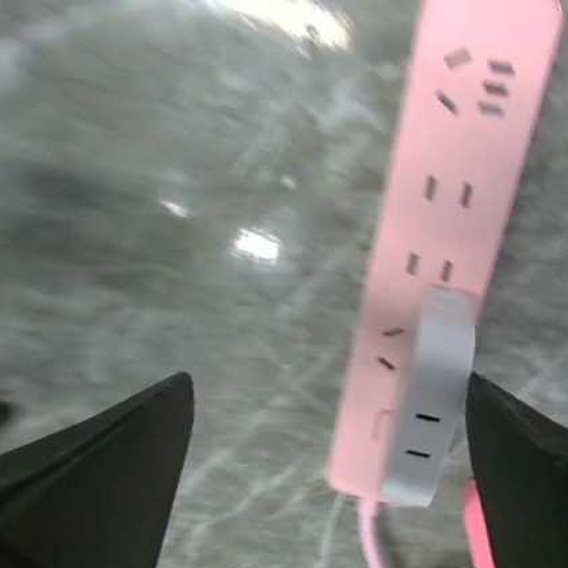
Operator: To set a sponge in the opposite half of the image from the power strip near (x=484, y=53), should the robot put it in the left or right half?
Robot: Left.
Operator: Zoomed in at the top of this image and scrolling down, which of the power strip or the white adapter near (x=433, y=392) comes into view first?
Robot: The power strip.
